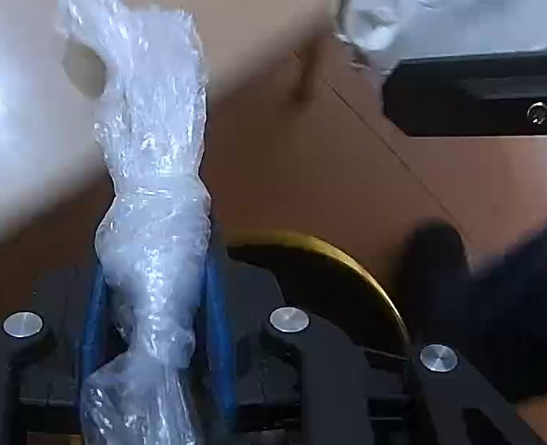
Operator: Locate a twisted plastic wrap with one point.
Robot: (x=151, y=166)
Operator: From the camera, how far is the point at (x=54, y=28), in centimeters?
Robot: It's about 15.6 cm away.
Operator: So how much further back is the point at (x=389, y=148) than the point at (x=228, y=331), then, in centimeters?
Robot: Depth difference is 66.3 cm.
